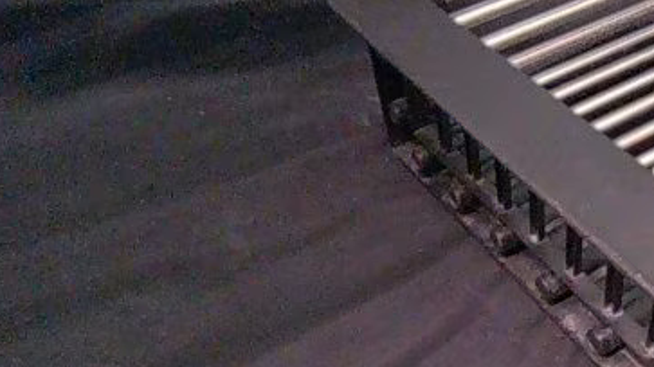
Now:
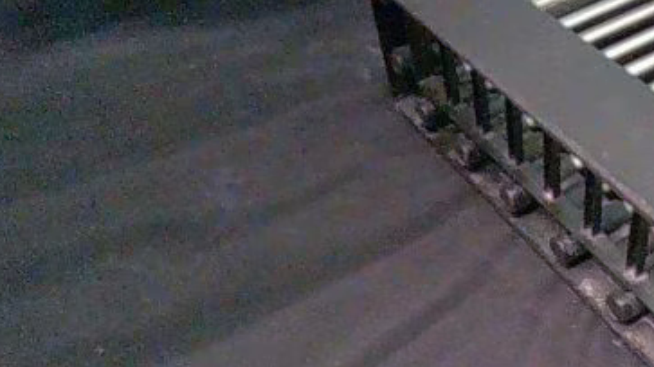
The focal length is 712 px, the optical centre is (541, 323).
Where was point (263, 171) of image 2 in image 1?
[270, 213]
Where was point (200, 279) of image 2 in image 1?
[212, 315]
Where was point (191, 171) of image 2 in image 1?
[202, 213]
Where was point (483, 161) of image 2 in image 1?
[474, 204]
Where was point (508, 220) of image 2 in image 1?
[498, 259]
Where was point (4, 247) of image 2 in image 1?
[27, 285]
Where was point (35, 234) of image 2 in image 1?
[56, 273]
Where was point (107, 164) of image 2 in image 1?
[123, 206]
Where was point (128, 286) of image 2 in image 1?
[144, 322]
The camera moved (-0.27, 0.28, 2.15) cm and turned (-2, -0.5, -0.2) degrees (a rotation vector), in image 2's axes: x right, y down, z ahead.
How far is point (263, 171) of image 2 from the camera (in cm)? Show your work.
Match in image 1: (270, 213)
Lens distortion: small
With the camera's turn undone = (270, 213) rotated by (2, 0.5, 0.2) degrees = (276, 187)
Disparity in y = 187 - 171 = 16 px
Pixels from centre = 187 - 323 = -136 px
Depth = (focal length * move down - pixels from centre * move ahead) / disparity = (712 * 0.28 - (-136) * 2.15) / 16 = (199.36 - (-292.4)) / 16 = 491.76 / 16 = 30.7 cm
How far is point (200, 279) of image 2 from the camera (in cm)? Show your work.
Match in image 1: (212, 315)
Lens distortion: small
With the camera's turn undone = (212, 315) rotated by (2, 0.5, 0.2) degrees = (219, 289)
Disparity in x = 219 - 200 = 19 px
Pixels from centre = 219 - 541 = -322 px
Depth = (focal length * move right - pixels from centre * move ahead) / disparity = (712 * (-0.27) - (-322) * 2.15) / 19 = (-192.24 - (-692.3)) / 19 = 500.06 / 19 = 26.3 cm
